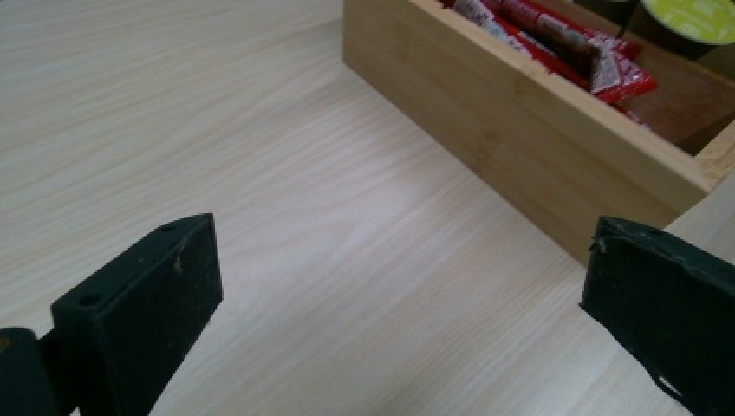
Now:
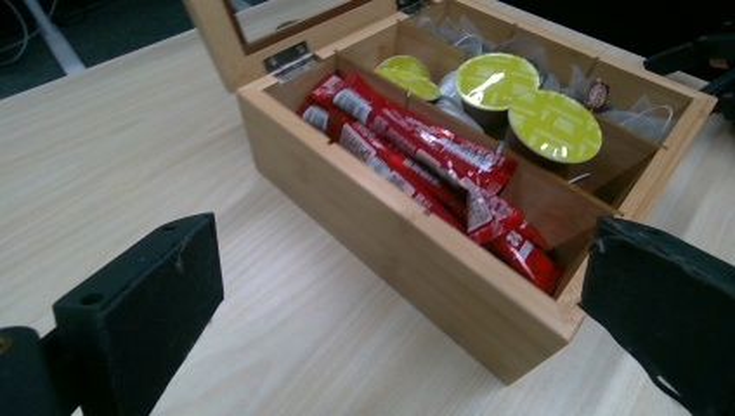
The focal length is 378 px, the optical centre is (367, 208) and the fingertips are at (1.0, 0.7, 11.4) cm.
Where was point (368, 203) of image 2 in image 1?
[481, 66]
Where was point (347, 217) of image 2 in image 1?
[445, 94]
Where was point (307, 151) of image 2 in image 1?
[417, 14]
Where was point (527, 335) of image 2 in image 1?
[651, 196]
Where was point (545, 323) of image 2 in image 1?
[681, 175]
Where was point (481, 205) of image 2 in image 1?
[610, 65]
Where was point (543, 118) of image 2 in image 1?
[680, 1]
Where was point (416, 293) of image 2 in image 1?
[509, 176]
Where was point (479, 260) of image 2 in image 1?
[606, 115]
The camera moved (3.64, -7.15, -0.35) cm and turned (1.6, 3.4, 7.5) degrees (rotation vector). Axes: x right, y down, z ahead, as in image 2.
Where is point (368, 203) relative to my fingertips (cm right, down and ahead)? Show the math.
Match in image 1: (481, 66)
Lens distortion: small
Without the rotation = (481, 66) rotated by (-1.6, -3.4, -7.5) degrees = (438, 68)
Parallax in y = 68 - 203 = -135 px
Pixels from centre = 68 - 208 = -140 px
Depth = (focal length * move down - pixels from centre * move ahead) / parallax = (378 * (-7.15) - (-140) * (-0.35)) / (-135) = (-2702.7 - 49) / (-135) = -2751.7 / (-135) = 20.4 cm
Right of the camera = (x - centre x) * depth / focal length = (368 - 367) * 20.4 / 378 = 0.1 cm
Down from the camera = (y - centre y) * depth / focal length = (203 - 208) * 20.4 / 378 = -0.3 cm
From the fingertips = (right, down, depth) - fingertips = (0.1, -0.3, 20.4) - (1.0, 0.7, 11.4) = (-0.9, -1.0, 9.0) cm
Would closing now pinch that exact spot? no
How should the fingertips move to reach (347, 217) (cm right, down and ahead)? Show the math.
Match in image 1: (445, 94)
Lens distortion: small
Without the rotation = (445, 94) rotated by (-1.6, -3.4, -7.5) degrees = (407, 99)
Parallax in y = 99 - 217 = -118 px
Pixels from centre = 99 - 208 = -109 px
Depth = (focal length * move down - pixels from centre * move ahead) / parallax = (378 * (-7.15) - (-109) * (-0.35)) / (-118) = (-2702.7 - 38.15) / (-118) = -2740.85 / (-118) = 23.2 cm
Right of the camera = (x - centre x) * depth / focal length = (347 - 367) * 23.2 / 378 = -1.2 cm
Down from the camera = (y - centre y) * depth / focal length = (217 - 208) * 23.2 / 378 = 0.6 cm
From the fingertips = (right, down, depth) - fingertips = (-1.2, 0.6, 23.2) - (1.0, 0.7, 11.4) = (-2.2, -0.1, 11.8) cm
Would closing now pinch that exact spot? no
